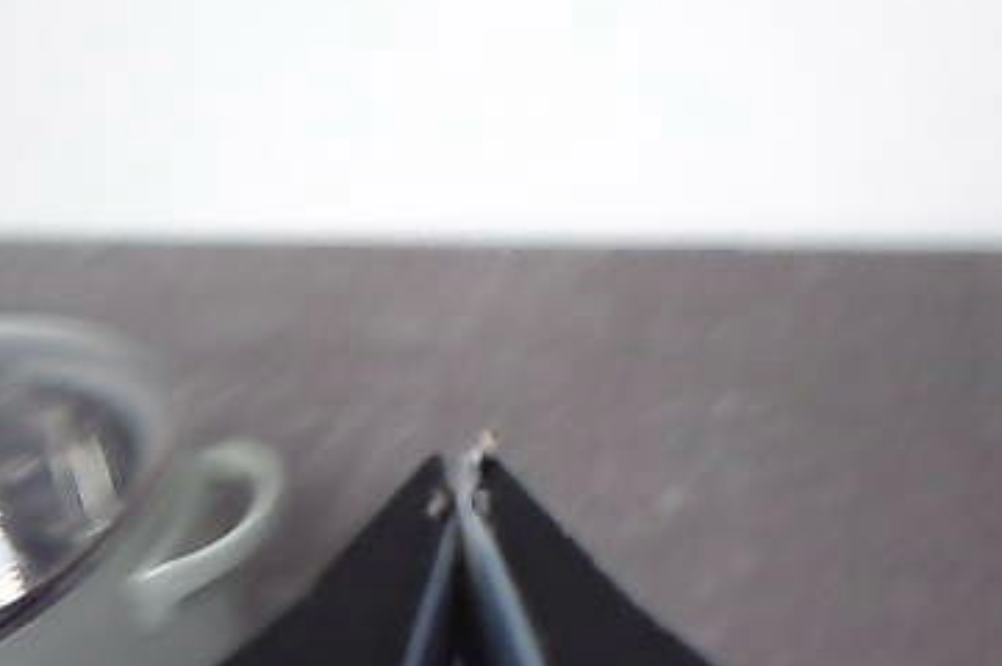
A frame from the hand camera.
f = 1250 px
### To fix the centring error on the handle, should the camera be rotated left or right?
Left

### Looking at this photo's reflection in a mirror, which side of the picture is the handle on, right or left?
Right

